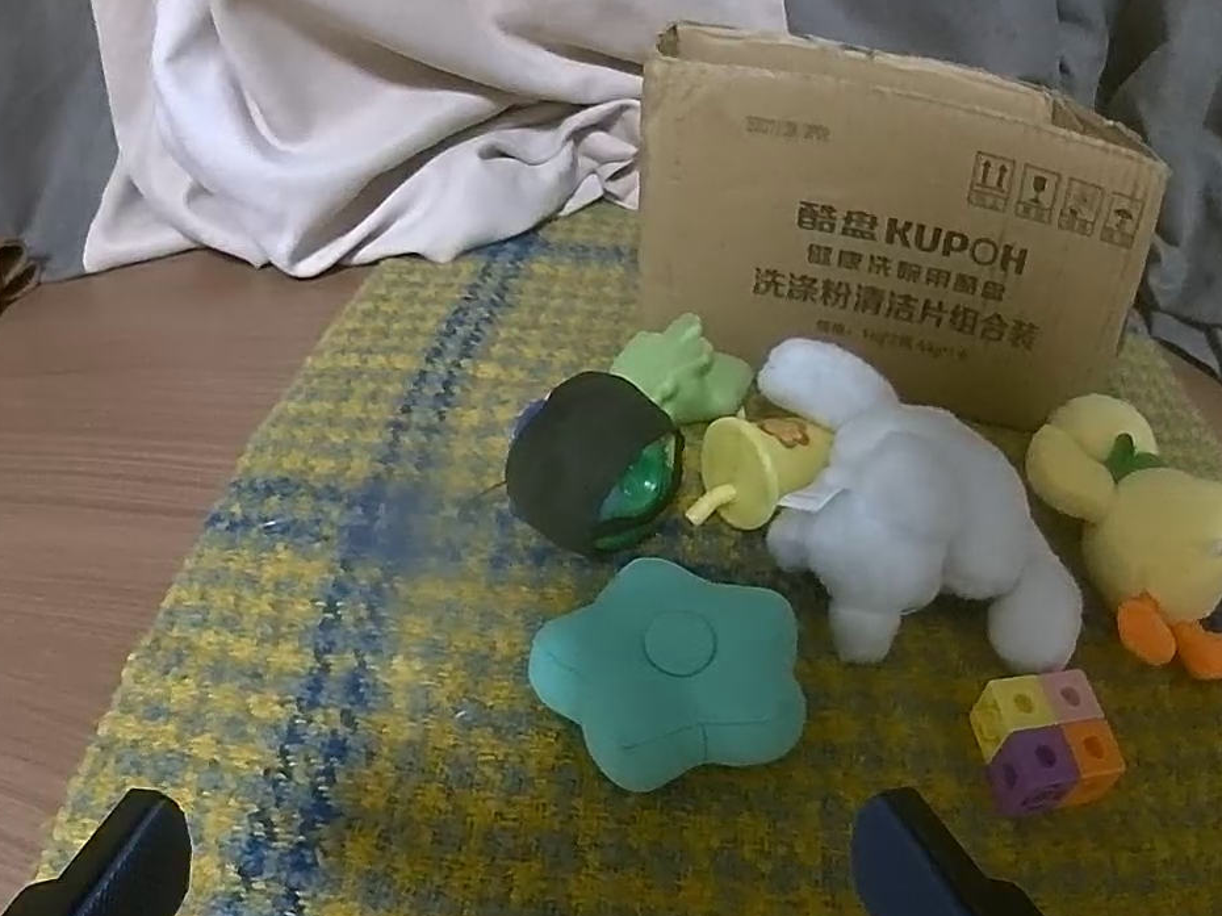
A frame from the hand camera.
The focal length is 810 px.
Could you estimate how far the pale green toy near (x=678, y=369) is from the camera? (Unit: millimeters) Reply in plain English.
Somewhere near 318 millimetres.
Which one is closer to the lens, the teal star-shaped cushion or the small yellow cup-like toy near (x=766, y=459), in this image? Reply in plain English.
The teal star-shaped cushion is the nearer one.
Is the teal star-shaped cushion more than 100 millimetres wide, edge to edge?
No.
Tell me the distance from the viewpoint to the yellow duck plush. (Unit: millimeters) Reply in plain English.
Roughly 215 millimetres from the viewpoint.
